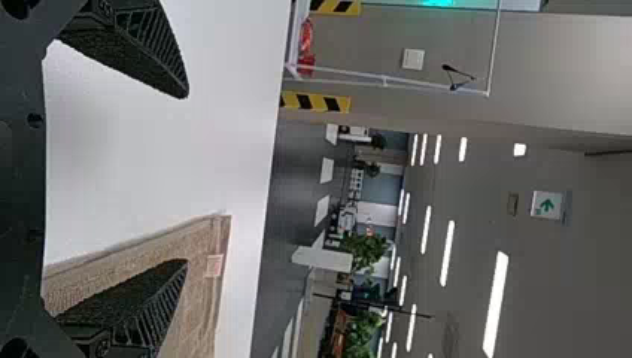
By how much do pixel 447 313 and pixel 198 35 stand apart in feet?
21.543

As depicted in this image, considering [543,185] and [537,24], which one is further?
[543,185]

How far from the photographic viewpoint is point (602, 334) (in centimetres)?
221.2

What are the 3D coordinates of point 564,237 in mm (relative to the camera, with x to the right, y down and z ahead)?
(2140, 520, 2757)

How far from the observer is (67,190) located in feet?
0.699

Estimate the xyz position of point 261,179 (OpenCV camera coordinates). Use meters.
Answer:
(-0.096, 0.004, 0.569)

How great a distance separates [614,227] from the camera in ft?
7.296

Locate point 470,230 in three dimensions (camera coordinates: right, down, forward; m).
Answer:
(2.509, 0.861, 5.236)

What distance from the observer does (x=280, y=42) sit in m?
0.565

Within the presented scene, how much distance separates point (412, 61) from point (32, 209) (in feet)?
7.157

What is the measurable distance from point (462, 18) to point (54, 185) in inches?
90.77

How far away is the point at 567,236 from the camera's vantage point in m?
2.714

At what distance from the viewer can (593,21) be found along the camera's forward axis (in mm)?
1867

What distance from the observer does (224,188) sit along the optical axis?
43.4cm

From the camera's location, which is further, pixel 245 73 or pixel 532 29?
pixel 532 29

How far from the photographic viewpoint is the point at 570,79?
1.882m

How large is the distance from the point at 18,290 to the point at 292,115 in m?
2.566

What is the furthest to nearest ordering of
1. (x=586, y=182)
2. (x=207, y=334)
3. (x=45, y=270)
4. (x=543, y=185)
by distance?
(x=543, y=185) → (x=586, y=182) → (x=207, y=334) → (x=45, y=270)

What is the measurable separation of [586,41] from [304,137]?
3539 mm

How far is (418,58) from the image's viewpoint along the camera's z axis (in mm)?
2025

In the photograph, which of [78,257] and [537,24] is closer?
[78,257]

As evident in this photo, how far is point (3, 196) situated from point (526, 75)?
2359mm

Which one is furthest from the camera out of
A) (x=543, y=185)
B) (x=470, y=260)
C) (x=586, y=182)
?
(x=470, y=260)
